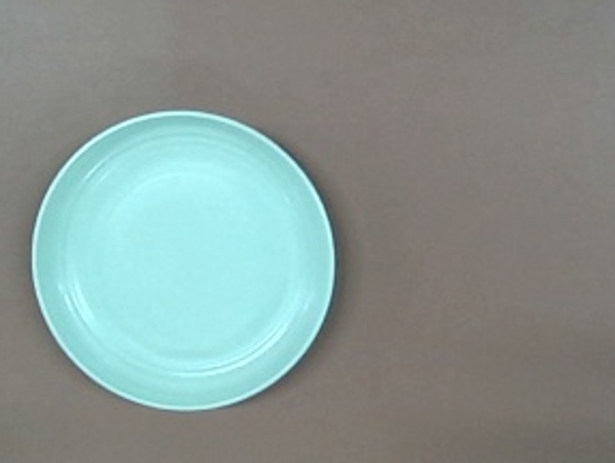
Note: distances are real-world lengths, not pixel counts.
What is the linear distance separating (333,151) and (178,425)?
221mm

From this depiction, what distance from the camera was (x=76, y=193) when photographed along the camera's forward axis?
1.804ft

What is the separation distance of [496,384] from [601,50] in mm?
236

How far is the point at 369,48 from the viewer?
551mm

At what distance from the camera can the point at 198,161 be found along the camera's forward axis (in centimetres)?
55.6

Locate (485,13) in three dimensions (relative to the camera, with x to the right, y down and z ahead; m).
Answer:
(0.117, -0.143, 0.547)

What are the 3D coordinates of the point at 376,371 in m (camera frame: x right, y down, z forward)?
(0.048, 0.097, 0.576)

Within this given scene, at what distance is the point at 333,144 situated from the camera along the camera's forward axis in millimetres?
559

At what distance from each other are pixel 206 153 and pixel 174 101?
0.136 feet

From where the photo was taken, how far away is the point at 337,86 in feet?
1.818

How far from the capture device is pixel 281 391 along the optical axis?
22.80 inches

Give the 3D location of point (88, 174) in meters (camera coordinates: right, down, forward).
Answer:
(-0.145, -0.038, 0.549)

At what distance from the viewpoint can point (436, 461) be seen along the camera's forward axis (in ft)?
1.911

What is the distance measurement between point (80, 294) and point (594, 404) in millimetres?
363

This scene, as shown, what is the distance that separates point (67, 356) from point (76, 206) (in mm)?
108

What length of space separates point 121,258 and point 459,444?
269 mm

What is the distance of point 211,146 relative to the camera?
55.2cm

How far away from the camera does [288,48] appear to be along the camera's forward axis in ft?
1.811
